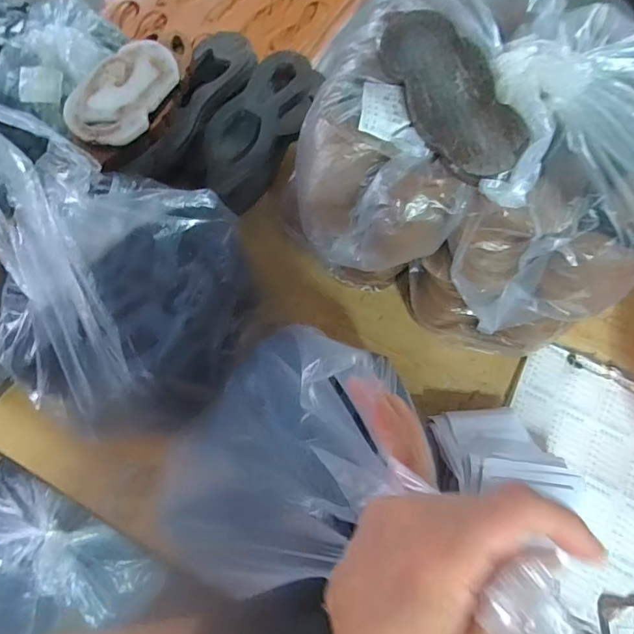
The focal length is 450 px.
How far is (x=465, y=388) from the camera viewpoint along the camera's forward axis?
0.579 m

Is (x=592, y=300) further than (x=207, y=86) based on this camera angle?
No

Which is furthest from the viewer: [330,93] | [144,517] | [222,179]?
[222,179]

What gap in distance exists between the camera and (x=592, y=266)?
0.404 m

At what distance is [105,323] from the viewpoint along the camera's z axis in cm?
44.1

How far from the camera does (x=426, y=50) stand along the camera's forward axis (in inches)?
17.09

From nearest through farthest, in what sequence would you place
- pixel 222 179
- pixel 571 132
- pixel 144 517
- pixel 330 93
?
pixel 571 132, pixel 330 93, pixel 144 517, pixel 222 179

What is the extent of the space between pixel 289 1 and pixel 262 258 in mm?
1170

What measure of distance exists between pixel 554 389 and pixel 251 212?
18.74 inches

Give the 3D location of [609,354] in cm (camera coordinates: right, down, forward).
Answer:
(39.9, 5.2, 61.9)

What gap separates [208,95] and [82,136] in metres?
0.202

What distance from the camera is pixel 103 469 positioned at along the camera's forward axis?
0.537 meters

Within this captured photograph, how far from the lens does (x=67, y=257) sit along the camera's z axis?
43.0cm

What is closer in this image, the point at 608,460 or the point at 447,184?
the point at 447,184

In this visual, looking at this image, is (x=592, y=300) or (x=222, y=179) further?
(x=222, y=179)

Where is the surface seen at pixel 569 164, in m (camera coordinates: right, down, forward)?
(0.218, -0.132, 0.394)

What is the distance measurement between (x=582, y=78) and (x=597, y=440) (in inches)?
16.40

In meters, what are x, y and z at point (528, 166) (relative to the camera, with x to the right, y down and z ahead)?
(0.176, -0.125, 0.380)

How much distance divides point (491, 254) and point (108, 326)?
38.3 cm

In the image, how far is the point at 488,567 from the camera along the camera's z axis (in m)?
0.159

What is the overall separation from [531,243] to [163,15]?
1442 mm

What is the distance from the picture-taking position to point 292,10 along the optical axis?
4.547 ft

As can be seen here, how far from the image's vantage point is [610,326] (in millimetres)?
626
